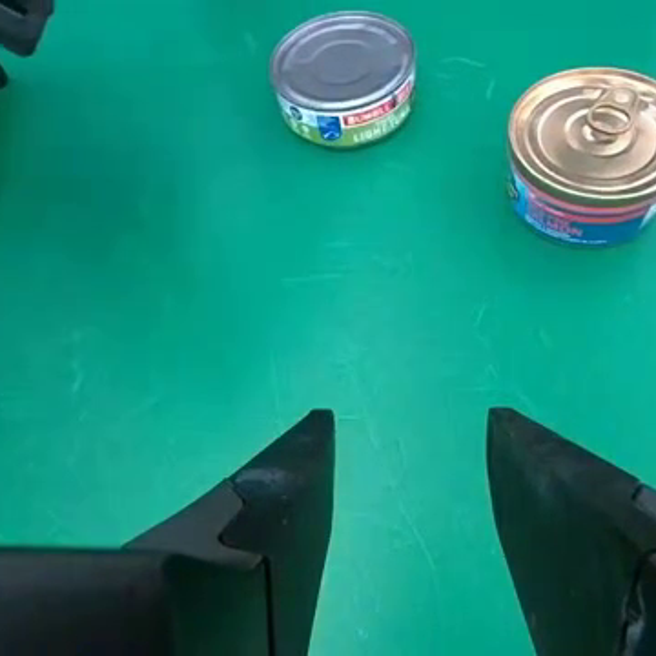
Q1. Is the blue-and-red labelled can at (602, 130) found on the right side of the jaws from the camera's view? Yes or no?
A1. yes

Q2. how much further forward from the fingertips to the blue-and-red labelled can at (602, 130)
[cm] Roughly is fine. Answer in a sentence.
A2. The gripper's remaining advance to be level with the blue-and-red labelled can at (602, 130) is 20 centimeters.

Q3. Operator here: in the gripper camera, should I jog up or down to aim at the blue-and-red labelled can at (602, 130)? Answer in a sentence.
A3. As shown by the wrist cam, the gripper reaches the blue-and-red labelled can at (602, 130) in aim by moving up.

